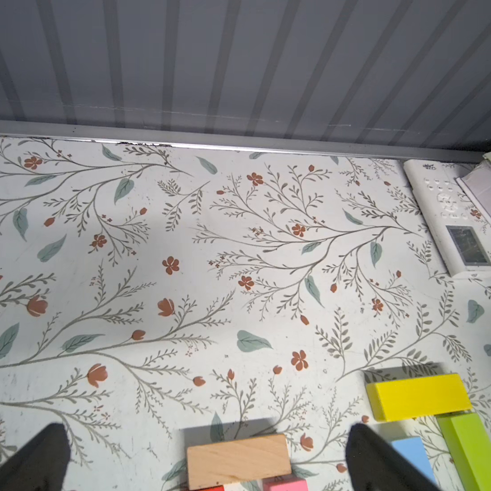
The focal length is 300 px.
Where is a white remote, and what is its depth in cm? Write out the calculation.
Location: (442, 199)
Opposite edges: (426, 161), (478, 276)
Size in pixels = sqrt((478 - 426)**2 + (276 - 161)**2) = 126 px
Physical size ~ 15.3 cm
Distance from the camera = focal length * physical size / size in pixels = 300 * 15.3 / 126 = 36.4 cm
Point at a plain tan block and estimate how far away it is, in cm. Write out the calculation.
Location: (255, 459)
Opposite edges: (187, 469), (288, 452)
Size in pixels = sqrt((288 - 187)**2 + (469 - 452)**2) = 102 px
Physical size ~ 7.5 cm
Distance from the camera = focal length * physical size / size in pixels = 300 * 7.5 / 102 = 22.1 cm
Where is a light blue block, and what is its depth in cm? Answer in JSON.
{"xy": [413, 443], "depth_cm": 24.2}
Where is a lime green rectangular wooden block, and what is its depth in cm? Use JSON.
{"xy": [487, 486], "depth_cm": 23.8}
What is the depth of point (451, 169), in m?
0.421
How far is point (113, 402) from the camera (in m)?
0.230
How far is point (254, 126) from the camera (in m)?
0.405
